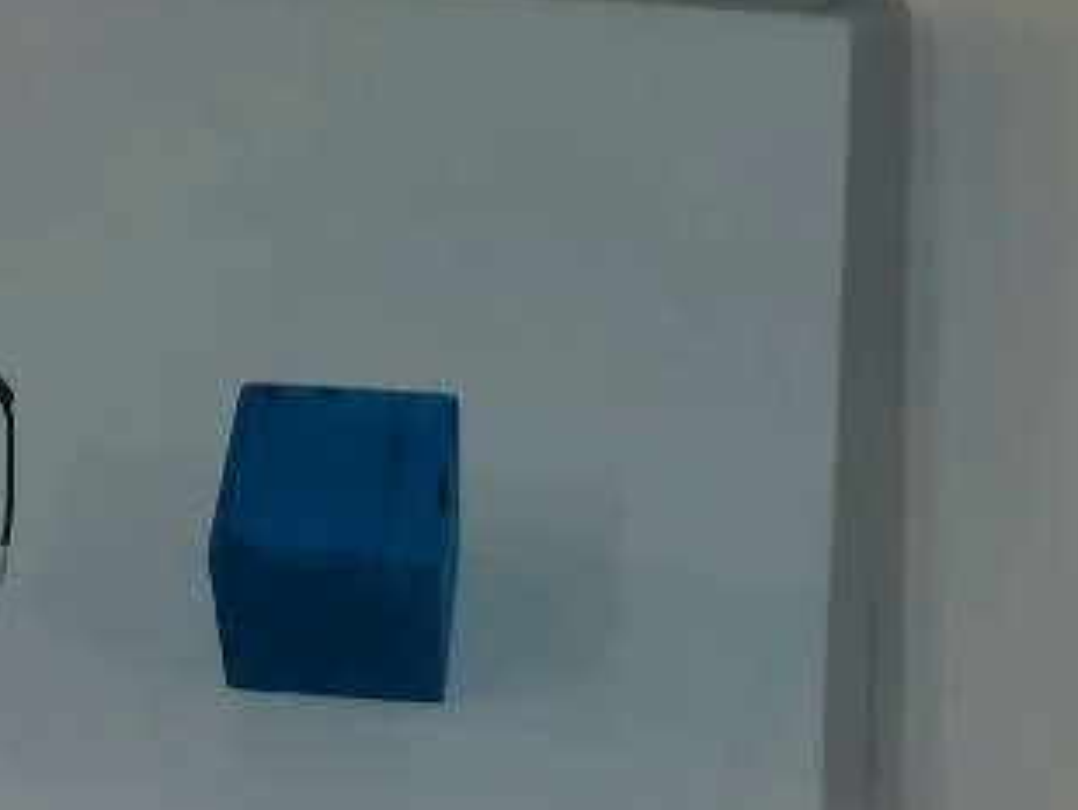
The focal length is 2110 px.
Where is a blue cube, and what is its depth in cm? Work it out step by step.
Pixel: (339, 484)
Edge pixels: (325, 693), (343, 391)
Span in pixels = sqrt((343 - 325)^2 + (693 - 391)^2) = 303 px
Physical span: about 6.6 cm
Depth = focal length * physical span / span in pixels = 2110 * 6.6 / 303 = 46.0 cm
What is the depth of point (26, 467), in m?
0.517
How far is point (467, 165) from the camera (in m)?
0.588
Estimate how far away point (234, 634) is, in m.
0.452
